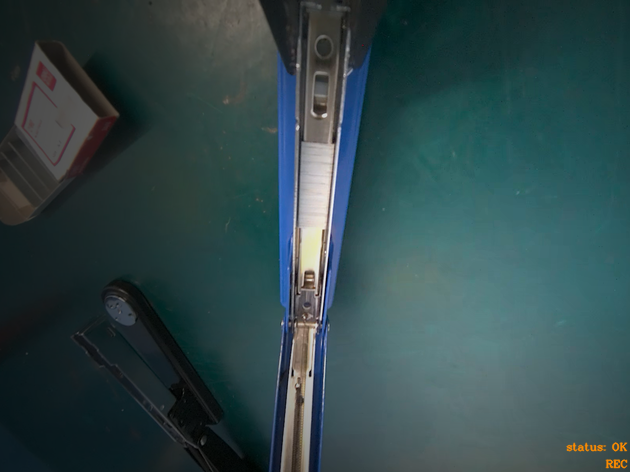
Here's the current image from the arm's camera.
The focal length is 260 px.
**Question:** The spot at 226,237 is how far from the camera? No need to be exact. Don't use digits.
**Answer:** Seventeen centimetres

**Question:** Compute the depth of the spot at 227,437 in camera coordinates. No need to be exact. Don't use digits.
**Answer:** Twenty-eight centimetres

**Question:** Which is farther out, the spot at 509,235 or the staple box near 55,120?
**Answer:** The staple box near 55,120

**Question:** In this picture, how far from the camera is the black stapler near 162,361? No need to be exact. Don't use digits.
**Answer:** Twenty-four centimetres

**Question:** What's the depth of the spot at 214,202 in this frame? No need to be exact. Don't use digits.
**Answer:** Sixteen centimetres

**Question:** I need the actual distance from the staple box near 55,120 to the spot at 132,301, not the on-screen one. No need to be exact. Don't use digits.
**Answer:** Twelve centimetres

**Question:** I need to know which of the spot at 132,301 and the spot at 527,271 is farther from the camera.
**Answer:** The spot at 132,301

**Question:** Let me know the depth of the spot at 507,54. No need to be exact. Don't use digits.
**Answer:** Nine centimetres

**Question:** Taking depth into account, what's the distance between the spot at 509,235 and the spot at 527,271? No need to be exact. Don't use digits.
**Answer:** Two centimetres

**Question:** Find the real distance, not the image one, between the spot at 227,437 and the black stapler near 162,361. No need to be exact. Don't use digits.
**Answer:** Eleven centimetres

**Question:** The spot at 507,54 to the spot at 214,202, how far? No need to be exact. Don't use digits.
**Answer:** Sixteen centimetres

